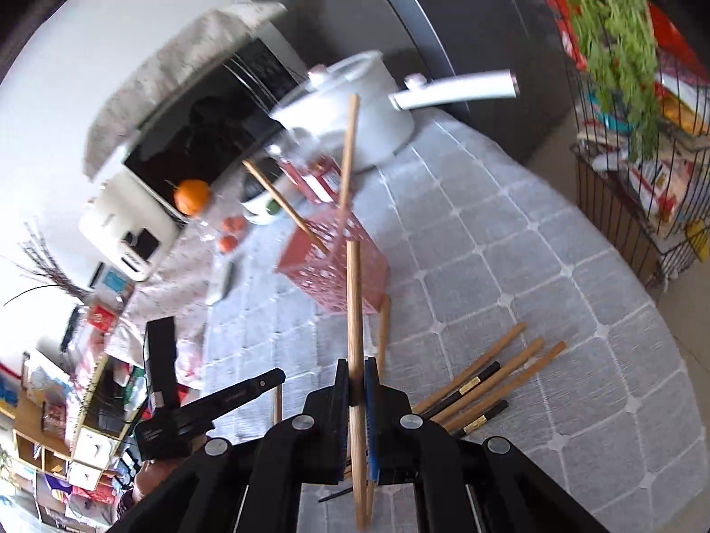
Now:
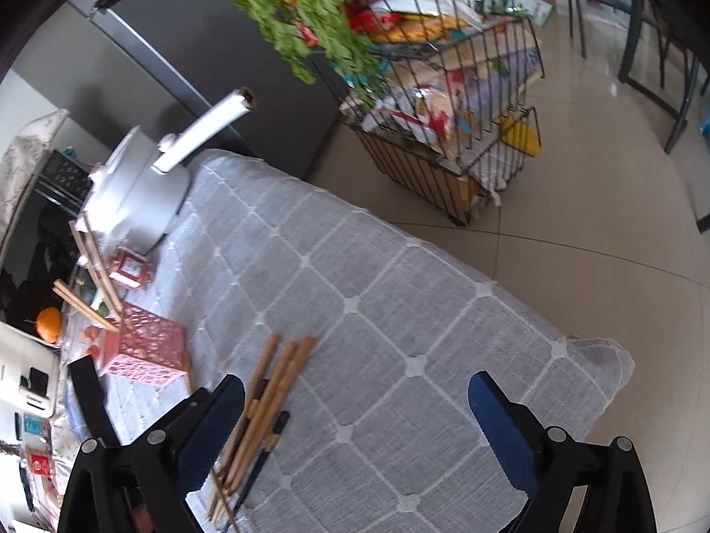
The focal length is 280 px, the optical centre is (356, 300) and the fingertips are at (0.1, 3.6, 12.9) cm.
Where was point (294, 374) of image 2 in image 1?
[533, 370]
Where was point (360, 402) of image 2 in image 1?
[582, 418]
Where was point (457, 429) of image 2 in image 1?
[634, 467]
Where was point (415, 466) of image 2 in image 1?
[595, 489]
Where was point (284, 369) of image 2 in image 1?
[522, 361]
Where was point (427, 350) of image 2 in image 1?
[643, 395]
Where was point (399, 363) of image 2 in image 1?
[623, 398]
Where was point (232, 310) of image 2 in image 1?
[468, 277]
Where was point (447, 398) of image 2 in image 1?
[640, 440]
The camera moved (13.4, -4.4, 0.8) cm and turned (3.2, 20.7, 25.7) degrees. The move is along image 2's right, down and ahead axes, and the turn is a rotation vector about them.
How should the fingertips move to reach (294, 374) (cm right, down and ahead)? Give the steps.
Match in image 1: (533, 370)
Lens distortion: too large to triangulate
Estimated depth ≈ 22.0 cm
Right of the camera ≈ -5.1 cm
Down from the camera ≈ 6.1 cm
From the fingertips = (right, down, depth) − fingertips = (-5.1, 6.1, 22.0) − (0.1, 3.6, 12.9) = (-5.2, 2.5, 9.1) cm
Between the fingers? no
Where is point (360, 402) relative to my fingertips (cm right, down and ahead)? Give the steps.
Match in image 1: (582, 418)
Lens distortion: too large to triangulate
Estimated depth ≈ 19.1 cm
Right of the camera ≈ 0.2 cm
Down from the camera ≈ 7.3 cm
From the fingertips = (right, down, depth) − fingertips = (0.2, 7.3, 19.1) − (0.1, 3.6, 12.9) = (0.1, 3.7, 6.2) cm
Between the fingers? no
